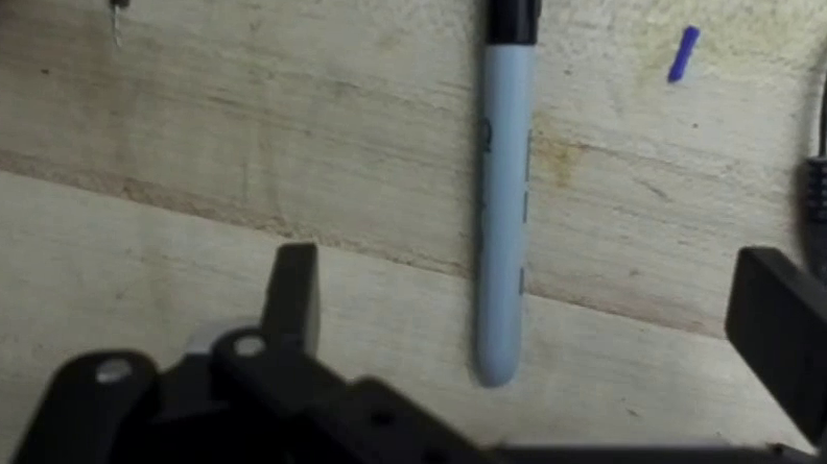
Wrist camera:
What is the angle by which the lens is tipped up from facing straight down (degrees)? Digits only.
11
